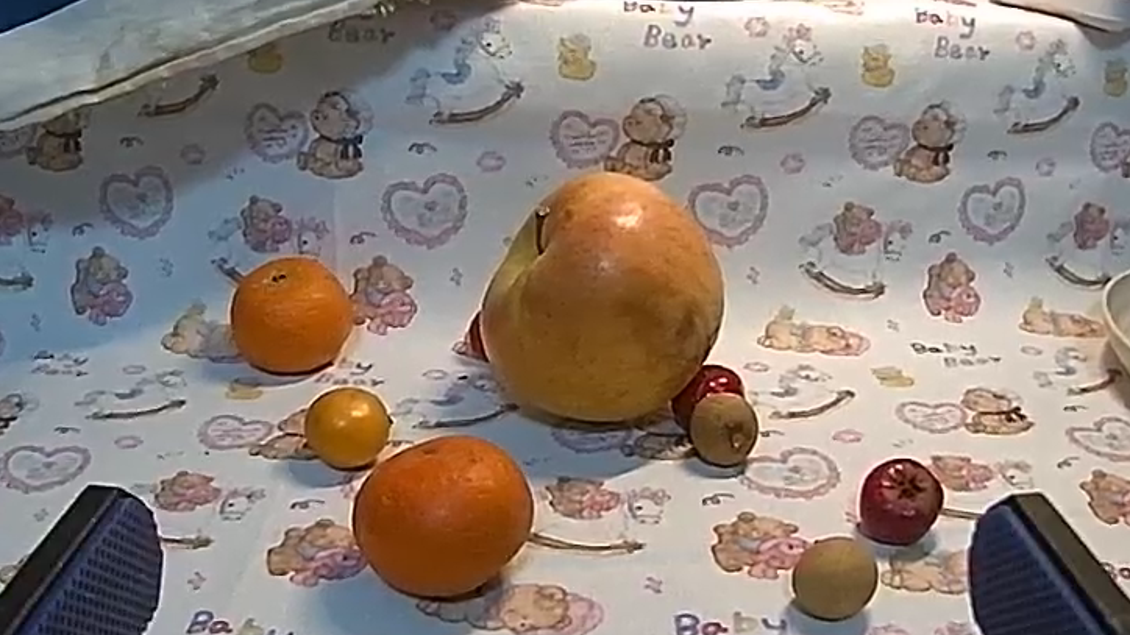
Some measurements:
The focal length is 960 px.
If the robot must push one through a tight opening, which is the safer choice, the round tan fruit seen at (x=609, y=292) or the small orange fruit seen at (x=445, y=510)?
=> the small orange fruit
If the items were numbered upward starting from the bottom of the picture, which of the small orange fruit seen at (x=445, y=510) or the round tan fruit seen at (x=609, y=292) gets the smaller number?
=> the small orange fruit
